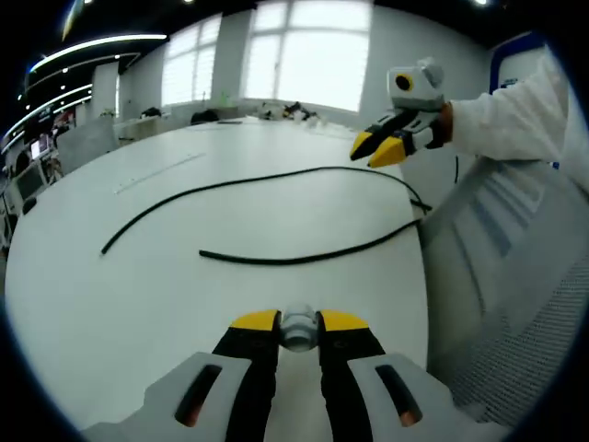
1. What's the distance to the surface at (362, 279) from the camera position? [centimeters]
20.1
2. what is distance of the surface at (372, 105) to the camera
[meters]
1.860
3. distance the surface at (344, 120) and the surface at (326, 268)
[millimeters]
2347
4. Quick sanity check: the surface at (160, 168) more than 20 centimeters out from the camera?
Yes.
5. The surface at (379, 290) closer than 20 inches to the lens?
Yes.
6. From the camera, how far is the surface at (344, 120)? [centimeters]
208.8
